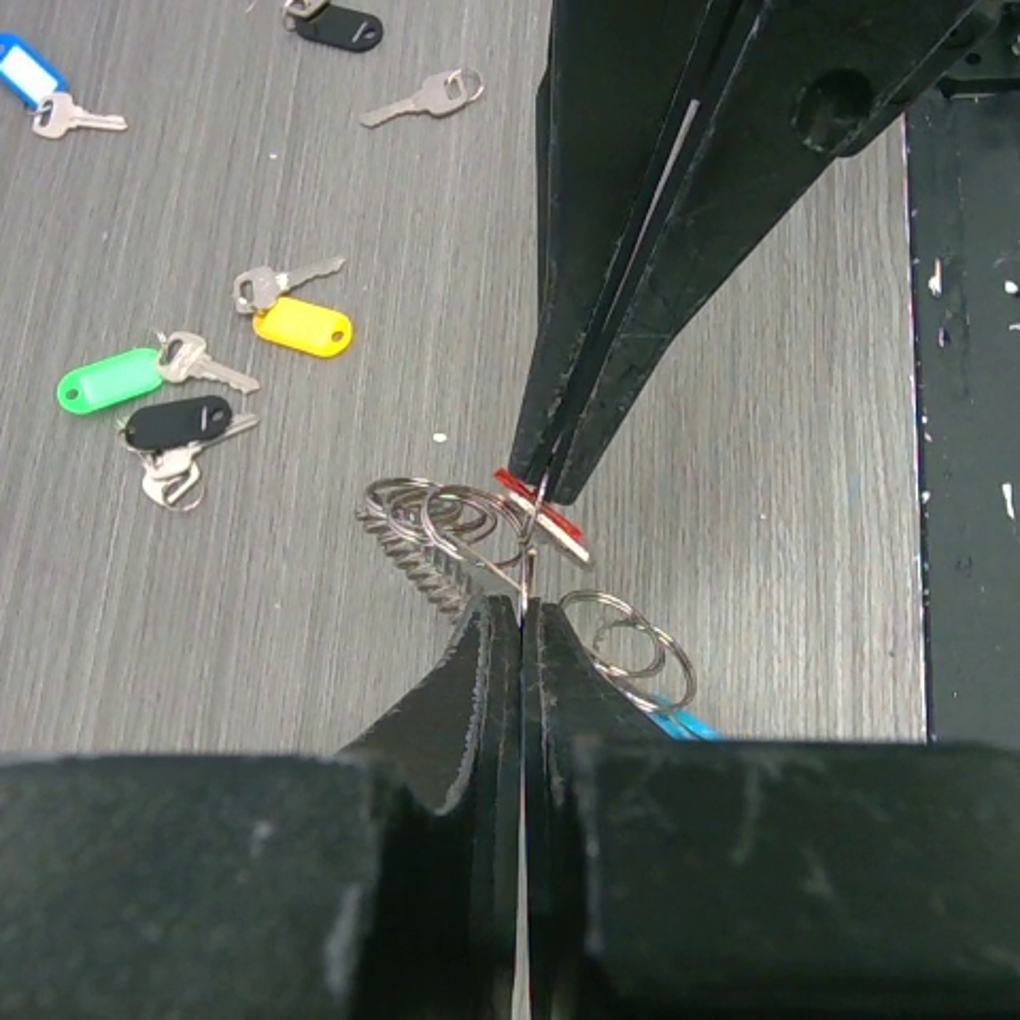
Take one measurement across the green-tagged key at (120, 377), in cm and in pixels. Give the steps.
Real span ≈ 4.6 cm
Endpoints: (60, 399), (157, 365)
Apparent span = √((157 - 60)² + (399 - 365)²) = 103 px
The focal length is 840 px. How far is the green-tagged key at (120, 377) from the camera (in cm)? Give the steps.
Depth = focal length · real span / apparent span = 840 · 4.6 / 103 = 37.5 cm
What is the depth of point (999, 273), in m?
0.331
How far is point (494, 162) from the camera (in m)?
0.378
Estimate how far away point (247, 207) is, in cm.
39.2
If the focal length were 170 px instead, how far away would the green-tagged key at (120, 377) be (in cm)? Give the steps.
Depth = focal length · real span / apparent span = 170 · 4.6 / 103 = 7.6 cm
